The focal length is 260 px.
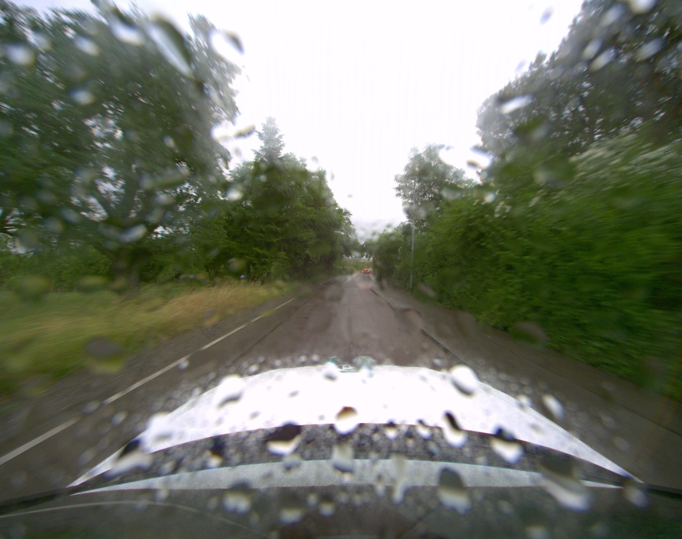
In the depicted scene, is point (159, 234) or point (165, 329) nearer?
point (165, 329)

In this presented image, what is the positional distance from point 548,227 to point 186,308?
8.25 meters

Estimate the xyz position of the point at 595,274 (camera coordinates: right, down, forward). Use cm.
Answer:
(358, 9, 365)

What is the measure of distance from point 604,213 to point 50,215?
38.4 ft

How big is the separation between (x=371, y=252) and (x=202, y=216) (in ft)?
51.9

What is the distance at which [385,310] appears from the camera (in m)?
9.47

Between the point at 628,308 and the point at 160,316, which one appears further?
the point at 160,316

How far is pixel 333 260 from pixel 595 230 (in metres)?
36.0

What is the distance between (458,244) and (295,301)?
7.72m

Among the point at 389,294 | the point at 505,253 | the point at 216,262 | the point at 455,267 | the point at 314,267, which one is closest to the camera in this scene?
the point at 505,253

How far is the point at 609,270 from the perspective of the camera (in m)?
3.45

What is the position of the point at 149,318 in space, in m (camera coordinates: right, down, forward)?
(-4.25, 1.08, 5.52)

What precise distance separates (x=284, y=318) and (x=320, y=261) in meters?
18.4

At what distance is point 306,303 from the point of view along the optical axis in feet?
37.5

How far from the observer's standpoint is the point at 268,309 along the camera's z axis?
9.97m

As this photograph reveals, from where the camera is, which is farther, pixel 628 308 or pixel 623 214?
pixel 623 214

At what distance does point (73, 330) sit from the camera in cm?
393

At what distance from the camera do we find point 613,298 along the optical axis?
3.37 m

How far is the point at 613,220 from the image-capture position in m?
3.85

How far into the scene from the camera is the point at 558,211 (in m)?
4.63

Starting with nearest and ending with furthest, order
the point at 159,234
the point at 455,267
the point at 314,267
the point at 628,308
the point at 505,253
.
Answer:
the point at 628,308 < the point at 505,253 < the point at 455,267 < the point at 159,234 < the point at 314,267

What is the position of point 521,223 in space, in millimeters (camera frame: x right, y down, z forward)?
(3737, -937, 5419)

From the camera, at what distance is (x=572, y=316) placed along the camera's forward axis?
3973 millimetres
